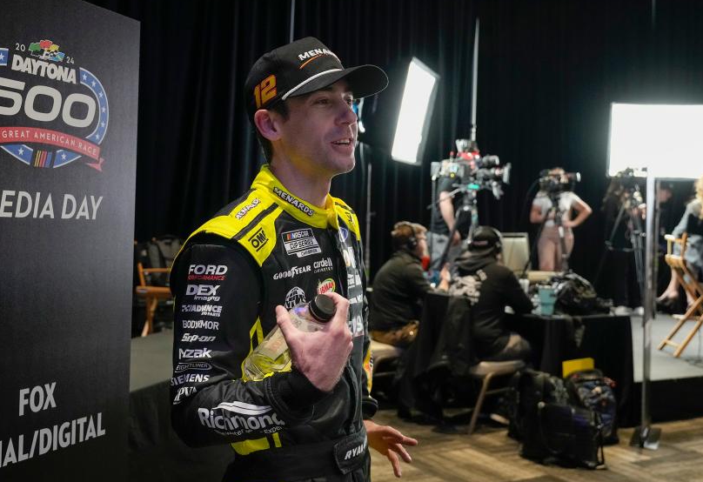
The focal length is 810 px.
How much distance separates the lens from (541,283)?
497cm

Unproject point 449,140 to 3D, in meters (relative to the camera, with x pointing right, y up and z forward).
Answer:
(1.10, 1.13, 9.22)

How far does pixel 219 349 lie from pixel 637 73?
9.92m

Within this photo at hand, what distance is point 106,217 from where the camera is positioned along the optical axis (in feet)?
4.46

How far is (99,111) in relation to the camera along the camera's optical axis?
133 cm

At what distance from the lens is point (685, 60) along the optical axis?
32.9 feet

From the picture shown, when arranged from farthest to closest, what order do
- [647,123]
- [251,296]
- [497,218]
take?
[497,218]
[647,123]
[251,296]

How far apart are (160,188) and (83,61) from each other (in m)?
5.79

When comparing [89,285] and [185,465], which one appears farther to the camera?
[185,465]

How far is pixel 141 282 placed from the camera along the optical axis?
6.34 meters

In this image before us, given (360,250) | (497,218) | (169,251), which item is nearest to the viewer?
(360,250)

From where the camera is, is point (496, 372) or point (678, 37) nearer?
point (496, 372)

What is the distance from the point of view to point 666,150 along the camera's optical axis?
4293 millimetres

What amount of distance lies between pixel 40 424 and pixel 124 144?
0.48 metres

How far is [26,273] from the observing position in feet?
3.95

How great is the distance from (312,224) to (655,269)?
384cm

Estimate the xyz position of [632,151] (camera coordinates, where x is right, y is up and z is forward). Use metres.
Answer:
(1.47, 0.47, 4.29)

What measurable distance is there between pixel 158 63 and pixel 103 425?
5.79 m

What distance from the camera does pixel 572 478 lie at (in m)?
3.78

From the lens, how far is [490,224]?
9715 mm

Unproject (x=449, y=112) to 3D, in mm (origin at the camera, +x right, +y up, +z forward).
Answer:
(1097, 1440, 9178)

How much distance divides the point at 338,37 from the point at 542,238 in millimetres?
2681

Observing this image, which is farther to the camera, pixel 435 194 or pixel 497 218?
pixel 497 218
